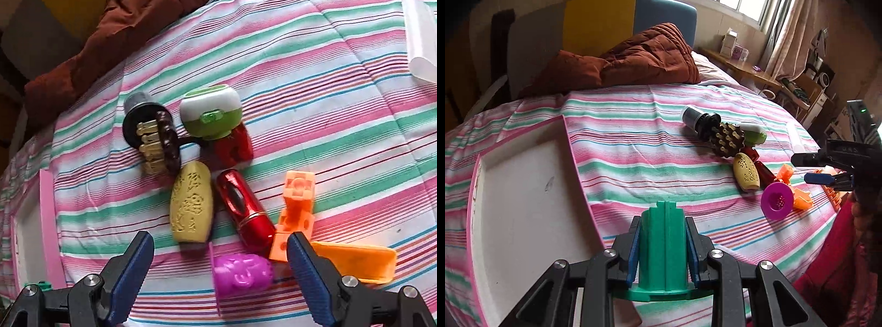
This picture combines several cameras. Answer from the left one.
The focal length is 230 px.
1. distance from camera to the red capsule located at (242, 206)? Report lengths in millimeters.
Roughly 176 millimeters
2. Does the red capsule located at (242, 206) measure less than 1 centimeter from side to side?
No
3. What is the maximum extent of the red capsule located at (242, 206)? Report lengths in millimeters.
Roughly 79 millimeters
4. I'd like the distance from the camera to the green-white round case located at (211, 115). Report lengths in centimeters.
Roughly 17.0 centimeters
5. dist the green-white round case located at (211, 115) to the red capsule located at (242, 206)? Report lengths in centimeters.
Roughly 7.4 centimeters
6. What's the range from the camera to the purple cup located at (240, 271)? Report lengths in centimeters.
Roughly 14.8 centimeters
